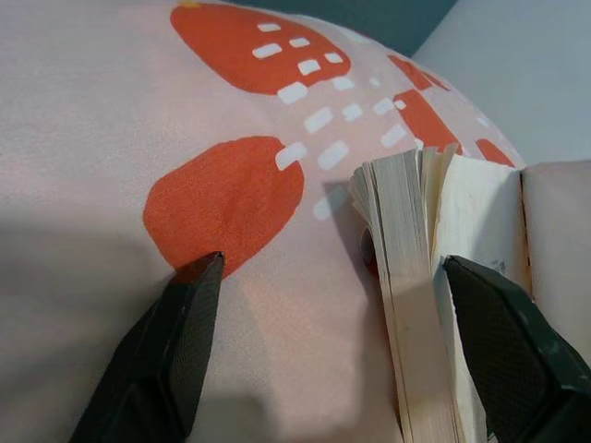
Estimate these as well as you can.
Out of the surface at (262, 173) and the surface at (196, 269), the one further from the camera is the surface at (262, 173).
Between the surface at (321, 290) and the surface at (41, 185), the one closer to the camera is the surface at (41, 185).
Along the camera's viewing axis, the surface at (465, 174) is 13.2 cm out.
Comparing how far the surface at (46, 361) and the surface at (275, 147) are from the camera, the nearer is the surface at (46, 361).
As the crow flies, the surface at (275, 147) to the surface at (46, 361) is 8.9 cm.
